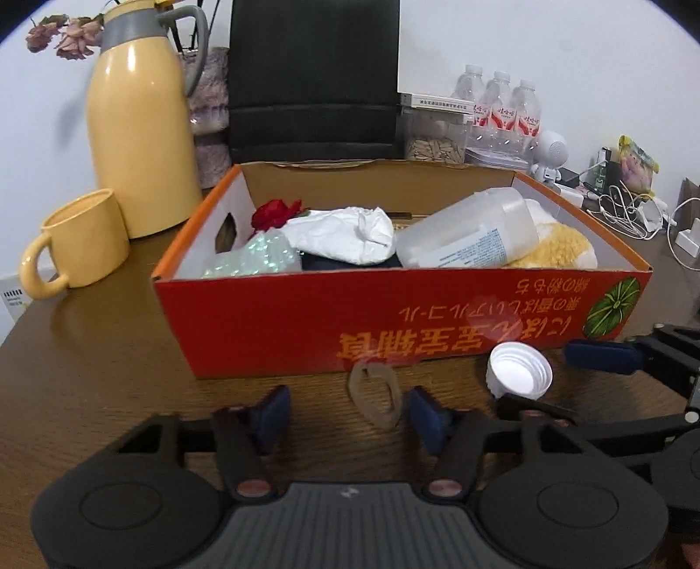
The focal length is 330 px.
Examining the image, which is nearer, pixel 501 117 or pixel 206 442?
pixel 206 442

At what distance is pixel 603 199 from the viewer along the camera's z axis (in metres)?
0.536

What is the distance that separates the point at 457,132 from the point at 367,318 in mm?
437

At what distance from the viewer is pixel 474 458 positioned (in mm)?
71

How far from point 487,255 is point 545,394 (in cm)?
9.4

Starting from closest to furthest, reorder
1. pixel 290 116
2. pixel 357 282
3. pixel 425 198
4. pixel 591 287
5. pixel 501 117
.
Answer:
1. pixel 357 282
2. pixel 591 287
3. pixel 425 198
4. pixel 290 116
5. pixel 501 117

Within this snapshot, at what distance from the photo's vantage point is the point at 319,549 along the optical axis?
1.72 inches

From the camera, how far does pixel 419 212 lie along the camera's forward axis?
14.28 inches

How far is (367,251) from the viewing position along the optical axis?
209 mm

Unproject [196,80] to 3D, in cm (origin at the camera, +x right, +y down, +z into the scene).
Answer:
(-17.8, -27.2, 26.9)

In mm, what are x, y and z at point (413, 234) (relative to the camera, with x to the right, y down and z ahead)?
(37, -49, 187)

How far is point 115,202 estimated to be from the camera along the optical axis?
26.6cm

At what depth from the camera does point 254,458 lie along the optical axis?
0.072 meters

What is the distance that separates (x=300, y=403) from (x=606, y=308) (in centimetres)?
21.5

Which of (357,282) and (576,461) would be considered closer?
(576,461)

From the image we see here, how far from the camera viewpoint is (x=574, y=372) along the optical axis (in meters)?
0.186

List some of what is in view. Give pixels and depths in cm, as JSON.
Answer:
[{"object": "box", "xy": [394, 315], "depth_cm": 15.7}]

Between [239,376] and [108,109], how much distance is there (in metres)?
0.335
